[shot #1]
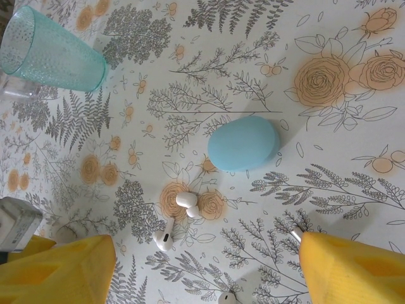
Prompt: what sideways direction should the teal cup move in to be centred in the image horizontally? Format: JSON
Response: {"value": "right"}

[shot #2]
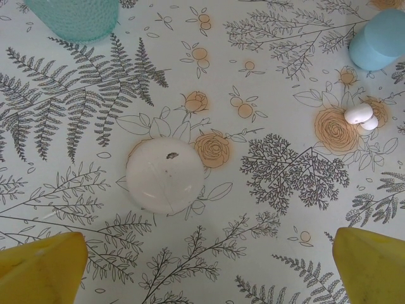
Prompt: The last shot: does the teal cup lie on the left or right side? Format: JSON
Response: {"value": "left"}

